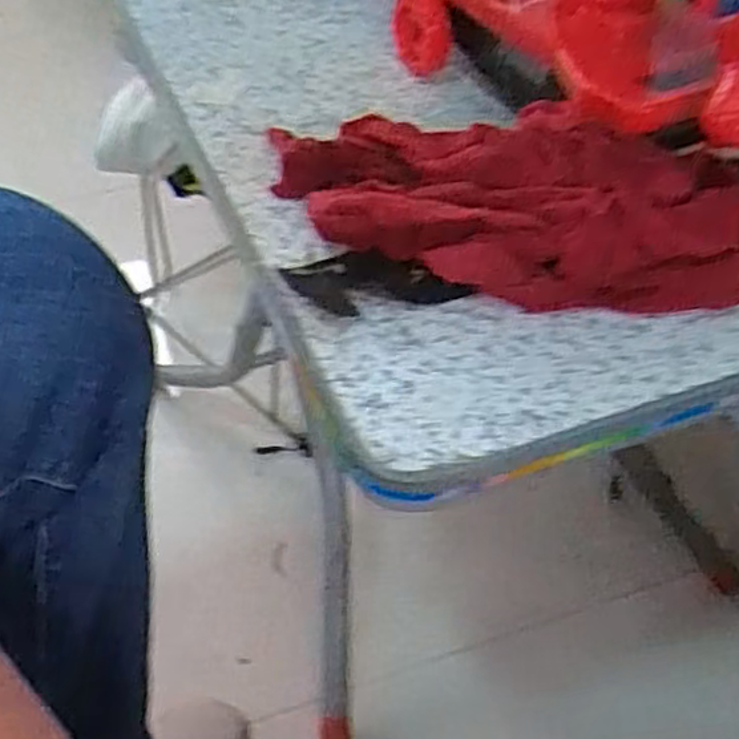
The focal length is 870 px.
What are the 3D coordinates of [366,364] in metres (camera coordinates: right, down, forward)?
(-0.001, -0.002, 0.303)

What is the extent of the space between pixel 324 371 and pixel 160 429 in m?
0.60

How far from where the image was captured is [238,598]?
72.5cm

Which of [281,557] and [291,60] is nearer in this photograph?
[291,60]

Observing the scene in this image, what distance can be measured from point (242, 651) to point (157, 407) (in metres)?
0.29

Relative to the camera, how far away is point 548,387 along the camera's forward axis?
30.0 cm

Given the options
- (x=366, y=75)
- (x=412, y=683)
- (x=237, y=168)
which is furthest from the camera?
(x=412, y=683)

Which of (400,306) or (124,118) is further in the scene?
(124,118)

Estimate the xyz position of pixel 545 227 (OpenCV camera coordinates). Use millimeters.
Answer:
(60, -49, 306)

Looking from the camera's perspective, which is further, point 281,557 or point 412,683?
point 281,557

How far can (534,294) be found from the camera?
0.32 m

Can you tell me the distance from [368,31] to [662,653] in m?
0.51

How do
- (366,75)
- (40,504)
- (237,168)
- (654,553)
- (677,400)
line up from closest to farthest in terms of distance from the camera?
(677,400) → (40,504) → (237,168) → (366,75) → (654,553)

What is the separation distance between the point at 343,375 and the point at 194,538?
52.0cm

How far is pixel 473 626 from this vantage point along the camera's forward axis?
70.0 centimetres

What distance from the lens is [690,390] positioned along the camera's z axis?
0.30 metres

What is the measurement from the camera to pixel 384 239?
327mm

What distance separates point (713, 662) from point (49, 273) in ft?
1.93

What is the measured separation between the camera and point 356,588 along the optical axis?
0.71m

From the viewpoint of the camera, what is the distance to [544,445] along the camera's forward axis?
28.5cm

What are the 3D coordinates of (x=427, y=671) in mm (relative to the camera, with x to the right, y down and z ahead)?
(45, 237, 675)

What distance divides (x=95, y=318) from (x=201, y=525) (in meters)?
0.48

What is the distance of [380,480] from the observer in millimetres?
275
